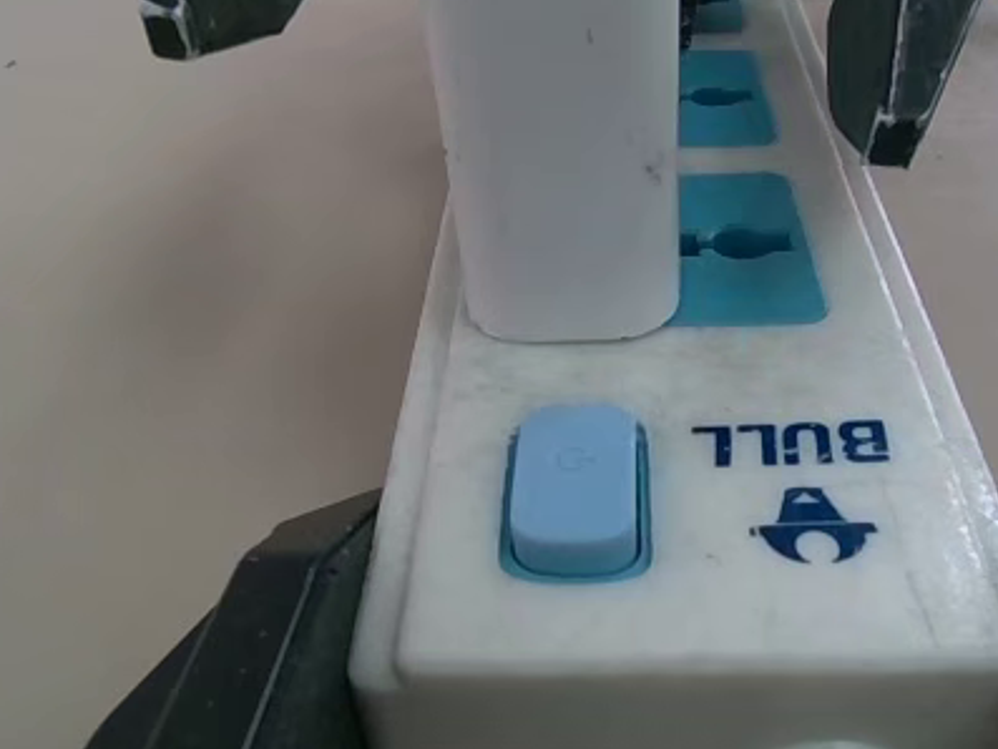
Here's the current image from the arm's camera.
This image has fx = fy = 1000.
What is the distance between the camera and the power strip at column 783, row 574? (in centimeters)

The depth is 8.4cm.

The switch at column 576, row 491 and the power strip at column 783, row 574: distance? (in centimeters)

Approximately 1.9cm.

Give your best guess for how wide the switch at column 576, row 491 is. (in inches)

0.4in or so.

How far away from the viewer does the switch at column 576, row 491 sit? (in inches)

Estimated at 3.5in.

